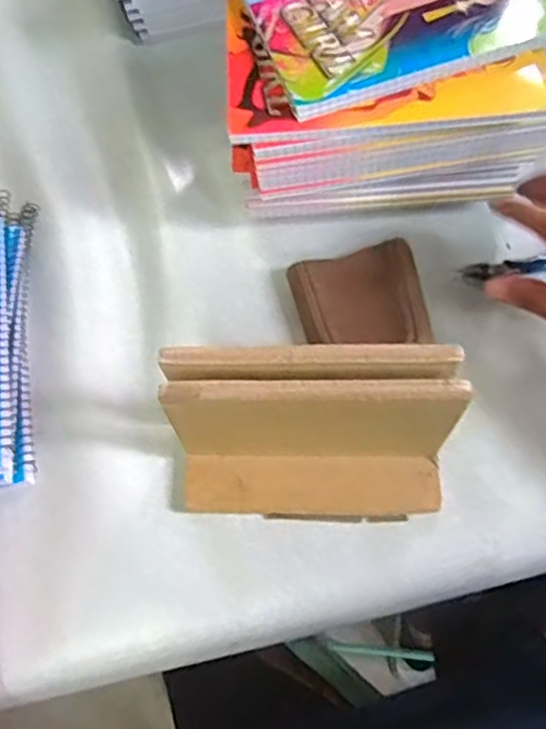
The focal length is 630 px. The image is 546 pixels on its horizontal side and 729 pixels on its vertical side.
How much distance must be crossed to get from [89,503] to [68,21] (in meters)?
0.462

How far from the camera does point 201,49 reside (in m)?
0.563

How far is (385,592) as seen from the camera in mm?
395

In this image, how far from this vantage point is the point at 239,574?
1.294 ft

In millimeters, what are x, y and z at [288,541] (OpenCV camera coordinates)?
(9, 108, 399)

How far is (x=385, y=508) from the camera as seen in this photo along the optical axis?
40.3cm

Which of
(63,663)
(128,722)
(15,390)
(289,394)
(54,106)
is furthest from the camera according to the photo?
(128,722)

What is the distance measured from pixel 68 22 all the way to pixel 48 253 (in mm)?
261

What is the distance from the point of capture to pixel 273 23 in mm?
400

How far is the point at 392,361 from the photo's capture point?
327 millimetres

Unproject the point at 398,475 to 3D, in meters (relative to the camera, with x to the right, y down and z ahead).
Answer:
(0.077, 0.068, 0.404)

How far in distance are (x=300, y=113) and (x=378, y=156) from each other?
0.063m

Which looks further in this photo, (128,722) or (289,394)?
(128,722)

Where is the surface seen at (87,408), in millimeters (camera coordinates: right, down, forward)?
(-129, 30, 434)

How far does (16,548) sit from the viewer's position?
40.3cm

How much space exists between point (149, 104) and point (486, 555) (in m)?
0.446

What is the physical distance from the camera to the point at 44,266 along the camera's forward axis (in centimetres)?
48.2

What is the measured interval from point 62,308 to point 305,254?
19.1 cm

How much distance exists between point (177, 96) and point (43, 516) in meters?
0.372

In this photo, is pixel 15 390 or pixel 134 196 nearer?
pixel 15 390

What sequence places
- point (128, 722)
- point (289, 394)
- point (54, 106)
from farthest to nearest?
point (128, 722) > point (54, 106) > point (289, 394)

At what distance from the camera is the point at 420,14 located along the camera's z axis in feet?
1.304
